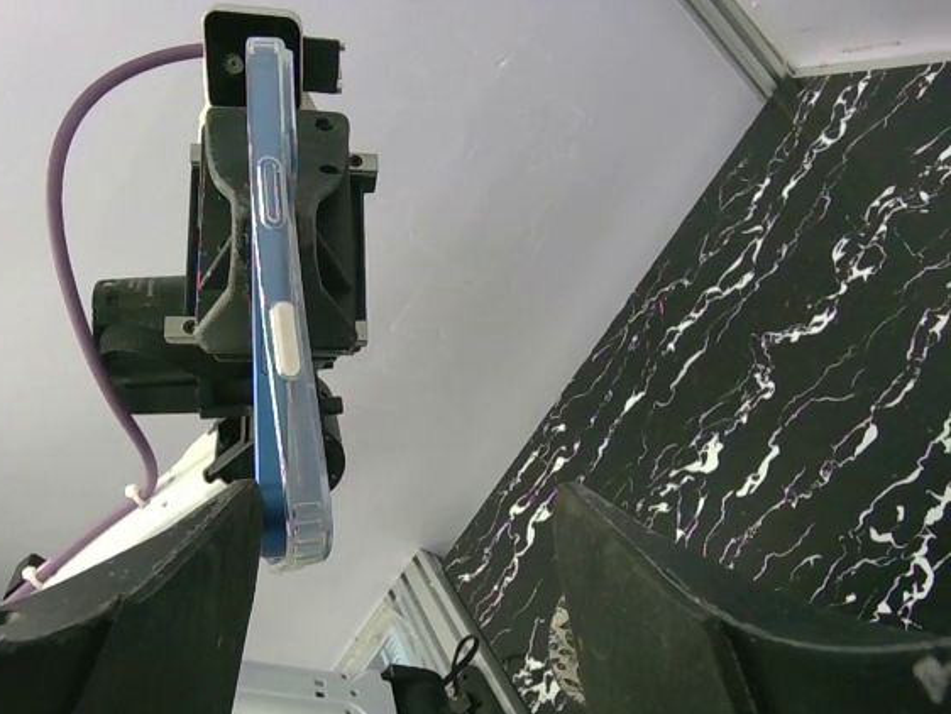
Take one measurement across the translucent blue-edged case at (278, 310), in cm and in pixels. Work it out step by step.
Real size ≈ 14.2 cm
Edges: (255, 39), (300, 565)
Size in the image = √((300 − 255)² + (565 − 39)²) = 528 px
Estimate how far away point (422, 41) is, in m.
0.667
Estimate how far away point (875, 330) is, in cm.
52.7
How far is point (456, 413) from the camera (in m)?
0.838
